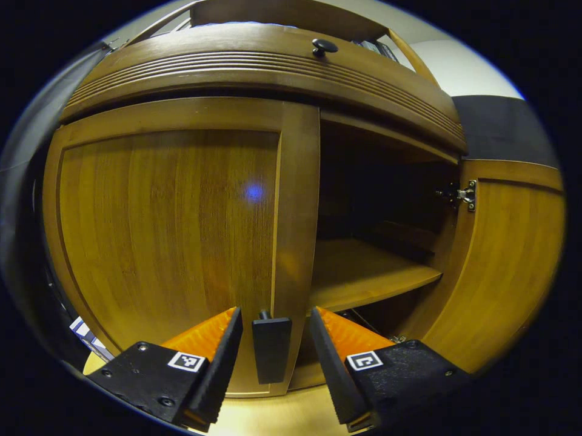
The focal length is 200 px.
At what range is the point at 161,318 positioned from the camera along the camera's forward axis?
12.9 centimetres

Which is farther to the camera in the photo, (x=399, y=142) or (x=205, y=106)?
(x=399, y=142)

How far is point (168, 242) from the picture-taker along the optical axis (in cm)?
12.5

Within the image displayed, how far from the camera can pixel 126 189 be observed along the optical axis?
0.348 ft

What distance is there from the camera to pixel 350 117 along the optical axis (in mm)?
146

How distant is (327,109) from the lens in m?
0.14

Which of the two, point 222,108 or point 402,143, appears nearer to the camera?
point 222,108

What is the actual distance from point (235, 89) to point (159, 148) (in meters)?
0.08

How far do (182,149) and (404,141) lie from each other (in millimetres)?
207

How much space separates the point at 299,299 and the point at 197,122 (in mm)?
180

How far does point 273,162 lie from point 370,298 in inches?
7.42

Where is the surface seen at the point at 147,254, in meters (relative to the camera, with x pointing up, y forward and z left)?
(-0.032, 0.120, 0.112)

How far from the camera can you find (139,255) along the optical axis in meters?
0.12

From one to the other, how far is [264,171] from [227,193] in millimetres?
32

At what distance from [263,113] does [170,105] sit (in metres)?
0.07

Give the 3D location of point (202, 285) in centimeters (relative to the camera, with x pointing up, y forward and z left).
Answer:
(-6.3, 13.8, 7.2)

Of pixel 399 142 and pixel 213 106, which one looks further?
pixel 399 142

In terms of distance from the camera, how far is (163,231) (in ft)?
0.40

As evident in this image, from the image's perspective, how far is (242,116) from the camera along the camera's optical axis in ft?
0.39

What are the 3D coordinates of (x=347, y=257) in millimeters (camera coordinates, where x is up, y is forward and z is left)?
(-79, 331, -101)

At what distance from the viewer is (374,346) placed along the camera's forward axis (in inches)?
2.97
